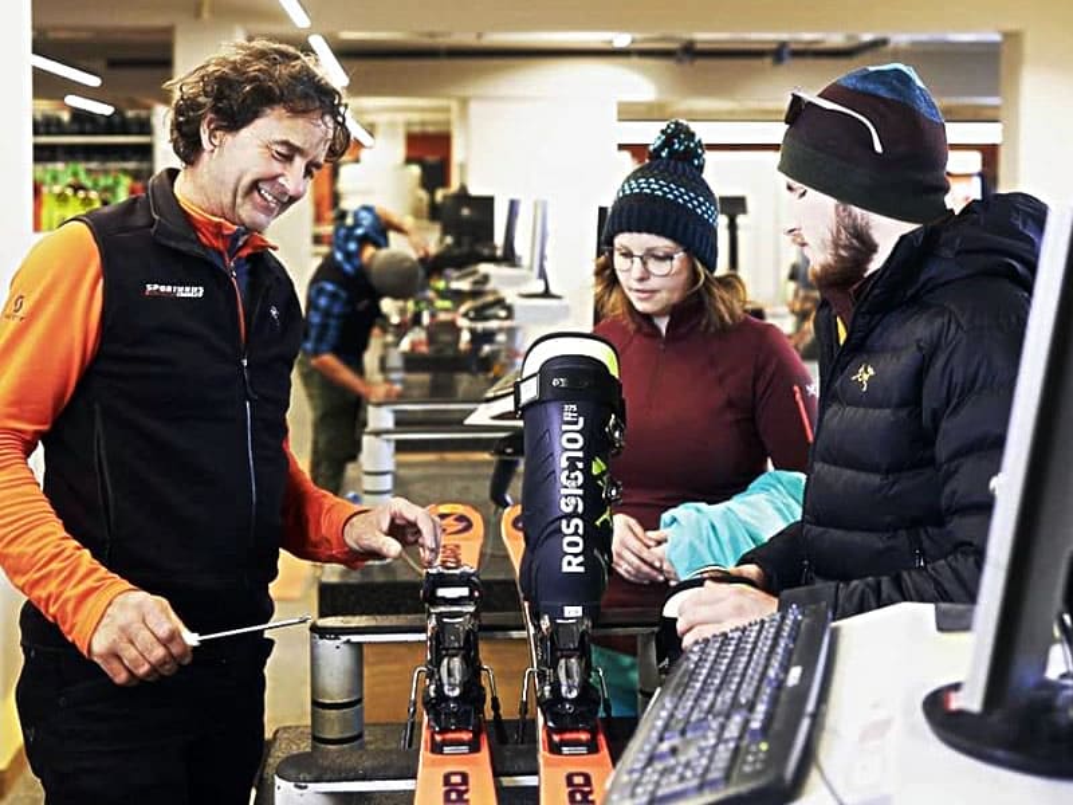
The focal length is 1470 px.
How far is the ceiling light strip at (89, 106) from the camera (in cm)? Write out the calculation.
Opposite edges: (63, 98), (114, 112)
Physical size ≈ 29.3 cm
Size in pixels = √((114 − 63)² + (112 − 98)²) = 53 px
Distance = focal length × physical size / size in pixels = 1470 × 29.3 / 53 = 812.7 cm
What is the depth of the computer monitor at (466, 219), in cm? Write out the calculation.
Opposite edges: (463, 189), (463, 248)
Physical size ≈ 26.5 cm
Size in pixels = 248 − 189 = 59 px
Distance = focal length × physical size / size in pixels = 1470 × 26.5 / 59 = 660.3 cm
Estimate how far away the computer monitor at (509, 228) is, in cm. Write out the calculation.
Opposite edges: (512, 198), (507, 263)
Physical size ≈ 26.5 cm
Size in pixels = √((512 − 507)² + (263 − 198)²) = 65 px
Distance = focal length × physical size / size in pixels = 1470 × 26.5 / 65 = 599.3 cm
